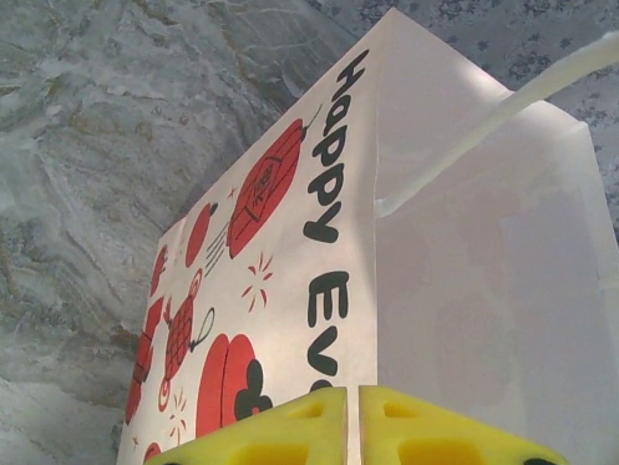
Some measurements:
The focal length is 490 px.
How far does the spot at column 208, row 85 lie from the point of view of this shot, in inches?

The camera is 16.6 inches from the spot at column 208, row 85.

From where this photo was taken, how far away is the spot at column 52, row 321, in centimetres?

Around 31.3 centimetres.

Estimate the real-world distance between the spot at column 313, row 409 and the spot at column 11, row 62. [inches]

roughly 14.3 inches

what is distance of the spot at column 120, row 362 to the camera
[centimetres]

Around 32.5 centimetres.

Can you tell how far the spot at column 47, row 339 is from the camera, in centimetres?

30.9 centimetres.

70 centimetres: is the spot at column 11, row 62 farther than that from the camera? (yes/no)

No

